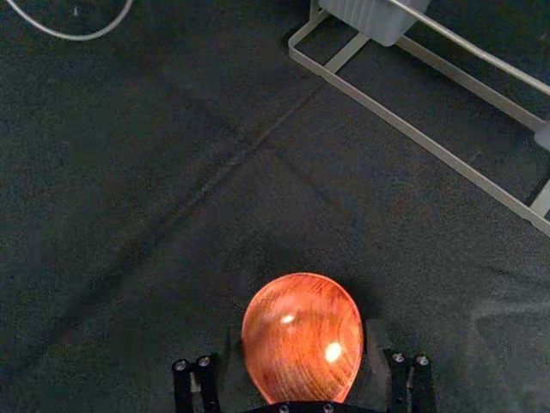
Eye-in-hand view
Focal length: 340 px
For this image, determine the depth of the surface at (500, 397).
around 7.1 in
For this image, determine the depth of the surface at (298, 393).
around 6.5 in
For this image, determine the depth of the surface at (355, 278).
around 8.0 in
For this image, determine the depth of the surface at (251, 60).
around 10.1 in
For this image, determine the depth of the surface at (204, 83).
around 9.9 in
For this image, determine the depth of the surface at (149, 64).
around 10.2 in
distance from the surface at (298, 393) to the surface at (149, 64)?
around 9.7 in
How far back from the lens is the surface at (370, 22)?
around 7.8 in
